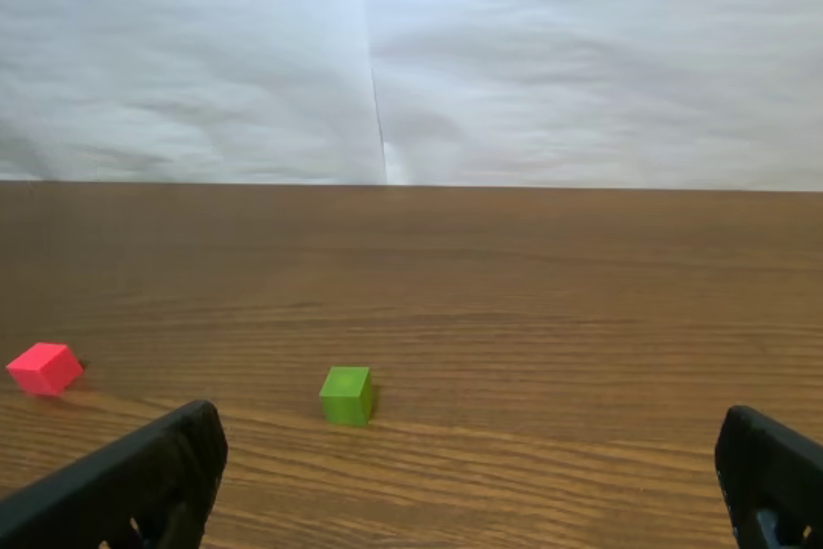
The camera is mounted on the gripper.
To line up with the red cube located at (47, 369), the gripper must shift left.
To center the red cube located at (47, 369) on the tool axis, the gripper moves 31 cm to the left and 15 cm down.
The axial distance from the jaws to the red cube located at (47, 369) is 21 cm.
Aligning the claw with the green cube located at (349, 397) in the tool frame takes 8 cm to the left and 14 cm down.
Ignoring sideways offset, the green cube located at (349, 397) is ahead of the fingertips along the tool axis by 17 cm.
